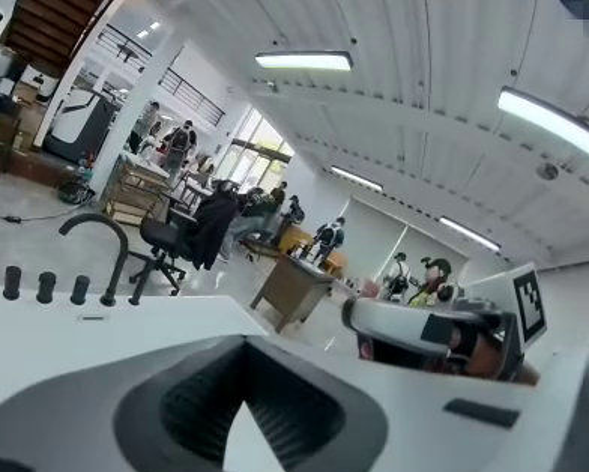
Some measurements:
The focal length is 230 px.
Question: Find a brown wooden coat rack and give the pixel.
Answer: No brown wooden coat rack in view, so I can't say.

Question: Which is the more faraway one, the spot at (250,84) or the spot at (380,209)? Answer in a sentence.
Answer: Between the spot at (250,84) and the spot at (380,209), the one lying at greater depth is the spot at (380,209).

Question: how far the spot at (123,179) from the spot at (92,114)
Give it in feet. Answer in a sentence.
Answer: The distance of the spot at (123,179) from the spot at (92,114) is about 4 ft.

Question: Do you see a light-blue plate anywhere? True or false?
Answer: false

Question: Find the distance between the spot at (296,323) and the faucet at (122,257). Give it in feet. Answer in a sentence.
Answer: The vector from the spot at (296,323) to the faucet at (122,257) has a length of 8 ft.

